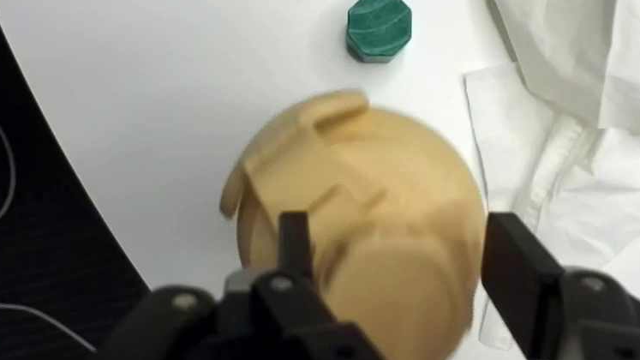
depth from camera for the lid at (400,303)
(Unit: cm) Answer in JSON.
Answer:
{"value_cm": 16.3}
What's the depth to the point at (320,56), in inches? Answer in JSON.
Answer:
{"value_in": 17.0}
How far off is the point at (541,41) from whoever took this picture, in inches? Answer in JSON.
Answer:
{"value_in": 15.7}
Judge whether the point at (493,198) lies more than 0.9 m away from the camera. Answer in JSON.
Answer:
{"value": false}
